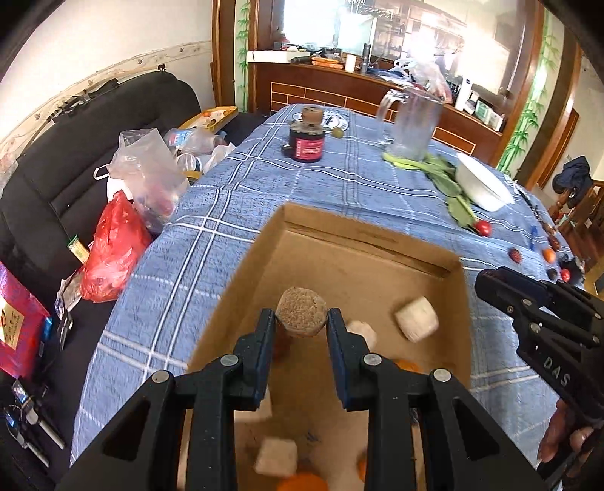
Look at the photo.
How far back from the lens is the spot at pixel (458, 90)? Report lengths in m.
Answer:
Roughly 0.587 metres.
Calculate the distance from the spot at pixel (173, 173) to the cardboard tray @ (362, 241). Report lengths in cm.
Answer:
Roughly 61.3 centimetres.
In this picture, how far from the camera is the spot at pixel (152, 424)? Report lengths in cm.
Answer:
Roughly 4.1 centimetres.
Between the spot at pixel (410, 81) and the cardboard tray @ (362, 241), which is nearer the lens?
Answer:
The cardboard tray @ (362, 241).
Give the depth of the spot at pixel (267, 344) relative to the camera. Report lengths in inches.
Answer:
Roughly 3.6 inches.
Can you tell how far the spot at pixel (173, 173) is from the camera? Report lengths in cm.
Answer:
Roughly 59.0 centimetres.
